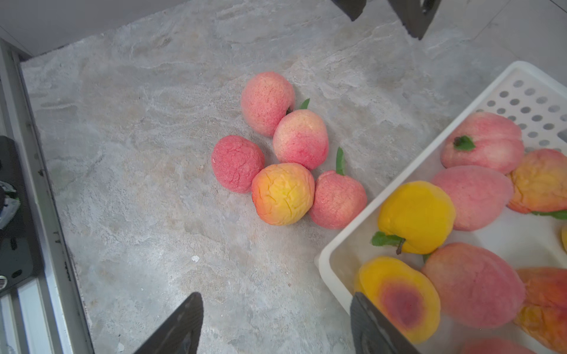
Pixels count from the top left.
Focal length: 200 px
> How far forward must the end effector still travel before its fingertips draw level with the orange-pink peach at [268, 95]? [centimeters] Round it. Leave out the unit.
20
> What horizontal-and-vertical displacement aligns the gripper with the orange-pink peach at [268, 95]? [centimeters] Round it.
1 to the left and 7 up
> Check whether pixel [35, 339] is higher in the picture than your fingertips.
no
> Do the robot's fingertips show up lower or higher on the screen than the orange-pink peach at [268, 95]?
lower
